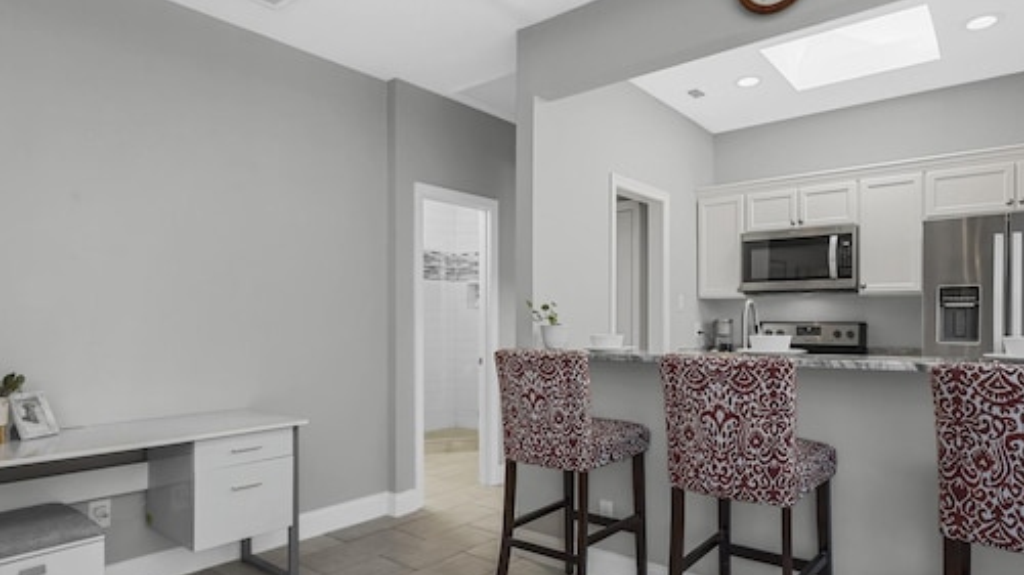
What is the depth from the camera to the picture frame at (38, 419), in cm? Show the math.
Edges: (11, 416), (55, 416)
Real size across the line of sight ≈ 17.1 cm
Apparent size = 55 - 11 = 44 px
Focal length ≈ 620 px
Depth = focal length · real size / apparent size = 620 · 17.1 / 44 = 241.0 cm
